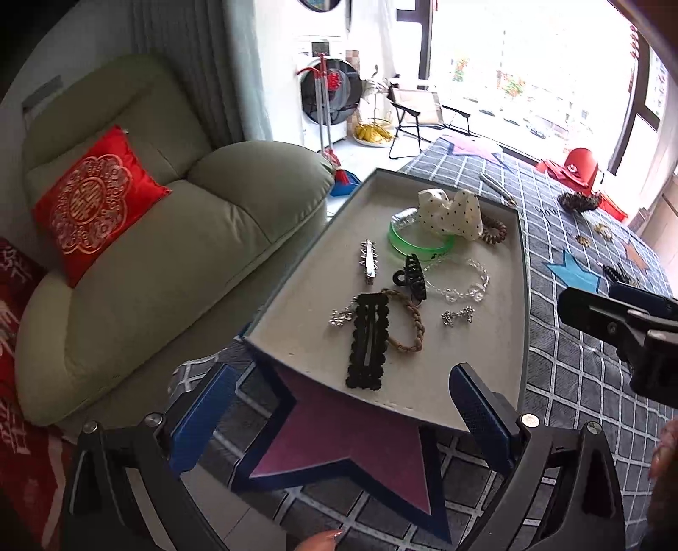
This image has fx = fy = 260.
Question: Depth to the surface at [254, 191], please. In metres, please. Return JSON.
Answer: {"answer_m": 0.496}

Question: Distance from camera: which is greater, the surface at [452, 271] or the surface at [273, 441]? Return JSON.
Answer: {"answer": "surface at [452, 271]"}

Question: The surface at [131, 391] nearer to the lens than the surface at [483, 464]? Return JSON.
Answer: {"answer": false}

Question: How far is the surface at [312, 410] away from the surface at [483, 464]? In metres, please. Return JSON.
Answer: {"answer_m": 0.141}

